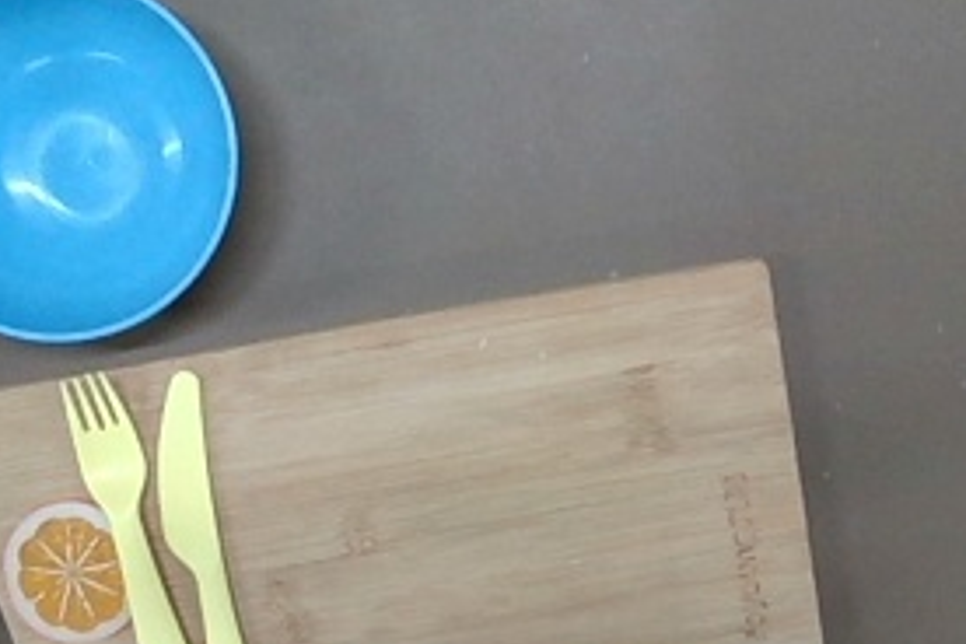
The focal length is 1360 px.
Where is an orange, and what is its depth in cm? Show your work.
Location: (64, 572)
Endpoints: (46, 509), (79, 642)
Apparent span = sqrt((79 - 46)^2 + (642 - 509)^2) = 137 px
Actual span: about 5.5 cm
Distance from the camera = focal length * actual span / apparent span = 1360 * 5.5 / 137 = 54.6 cm
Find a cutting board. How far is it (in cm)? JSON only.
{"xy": [516, 519], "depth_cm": 54.7}
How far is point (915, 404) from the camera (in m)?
0.558
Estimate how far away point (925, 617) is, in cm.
56.7
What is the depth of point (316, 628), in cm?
55.1
